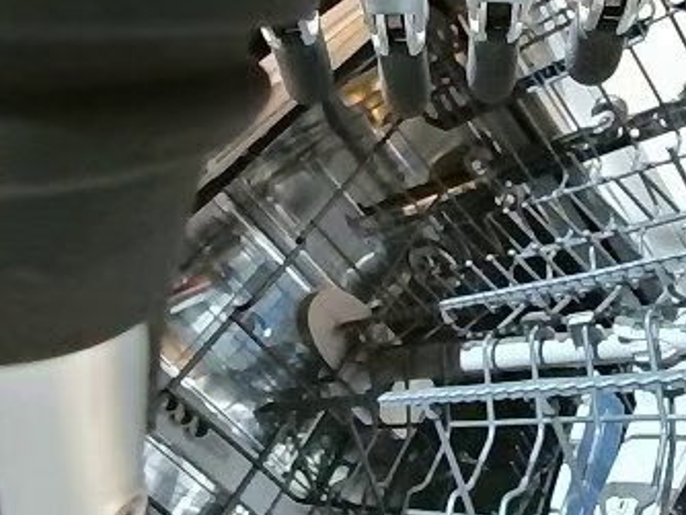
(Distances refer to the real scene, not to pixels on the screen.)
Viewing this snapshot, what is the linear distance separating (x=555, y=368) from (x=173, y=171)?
1.036ft

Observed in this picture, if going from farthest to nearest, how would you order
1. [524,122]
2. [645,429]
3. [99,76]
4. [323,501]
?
[524,122]
[323,501]
[645,429]
[99,76]

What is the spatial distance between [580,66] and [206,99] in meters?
0.152

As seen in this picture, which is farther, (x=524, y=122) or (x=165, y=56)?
(x=524, y=122)

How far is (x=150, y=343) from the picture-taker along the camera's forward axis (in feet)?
0.246

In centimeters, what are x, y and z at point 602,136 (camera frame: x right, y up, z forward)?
(21.6, 10.1, 52.0)

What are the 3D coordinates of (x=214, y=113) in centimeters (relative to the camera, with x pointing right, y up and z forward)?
(-1.2, 1.3, 6.1)

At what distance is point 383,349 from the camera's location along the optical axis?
1.448 feet

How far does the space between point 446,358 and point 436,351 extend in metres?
0.011

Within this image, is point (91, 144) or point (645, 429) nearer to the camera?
point (91, 144)

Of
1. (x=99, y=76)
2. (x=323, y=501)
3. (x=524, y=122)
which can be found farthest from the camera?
(x=524, y=122)

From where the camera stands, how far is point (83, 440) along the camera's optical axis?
2.93 inches

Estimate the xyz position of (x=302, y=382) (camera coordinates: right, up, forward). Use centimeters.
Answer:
(-2.5, -8.1, 42.2)

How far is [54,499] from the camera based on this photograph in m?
0.078

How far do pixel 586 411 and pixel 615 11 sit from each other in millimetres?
232

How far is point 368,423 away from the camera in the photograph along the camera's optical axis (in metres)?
0.415

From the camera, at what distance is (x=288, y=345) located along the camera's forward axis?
0.429 metres

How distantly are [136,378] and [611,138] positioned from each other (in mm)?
518

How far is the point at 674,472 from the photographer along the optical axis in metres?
0.270

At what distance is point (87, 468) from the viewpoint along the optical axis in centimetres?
7.7

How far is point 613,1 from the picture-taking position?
5.76 inches

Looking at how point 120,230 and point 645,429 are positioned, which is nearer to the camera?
point 120,230
